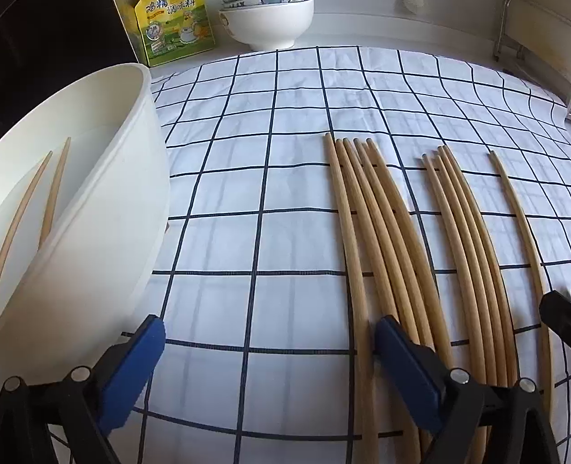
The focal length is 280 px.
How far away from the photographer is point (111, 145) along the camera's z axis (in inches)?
3.24

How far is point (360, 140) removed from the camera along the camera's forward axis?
188 millimetres

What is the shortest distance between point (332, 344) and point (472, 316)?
7.3 cm

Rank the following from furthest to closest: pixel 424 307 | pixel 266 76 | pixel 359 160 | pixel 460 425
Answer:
pixel 266 76 > pixel 359 160 > pixel 424 307 > pixel 460 425

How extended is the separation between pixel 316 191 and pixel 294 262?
1.96 inches

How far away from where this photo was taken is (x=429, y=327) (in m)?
0.112

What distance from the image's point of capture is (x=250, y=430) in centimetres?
9.4

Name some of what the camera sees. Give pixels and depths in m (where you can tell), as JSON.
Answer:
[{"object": "yellow seasoning pouch", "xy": [172, 18], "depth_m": 0.333}, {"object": "single chopstick", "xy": [522, 229]}, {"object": "white tub", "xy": [128, 193], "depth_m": 0.097}]

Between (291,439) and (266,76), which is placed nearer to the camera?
(291,439)

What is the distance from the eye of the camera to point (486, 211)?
14.8 cm

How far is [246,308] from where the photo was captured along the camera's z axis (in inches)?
5.02

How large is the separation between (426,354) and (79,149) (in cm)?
29.5

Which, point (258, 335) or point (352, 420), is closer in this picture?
point (352, 420)

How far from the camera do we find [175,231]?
160 millimetres

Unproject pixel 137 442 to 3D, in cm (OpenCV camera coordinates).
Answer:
(-7.0, 10.1, 8.8)

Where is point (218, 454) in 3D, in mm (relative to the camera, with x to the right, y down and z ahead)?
(-28, 96, 87)

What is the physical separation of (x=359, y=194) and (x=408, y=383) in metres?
0.109

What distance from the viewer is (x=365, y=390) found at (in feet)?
0.326
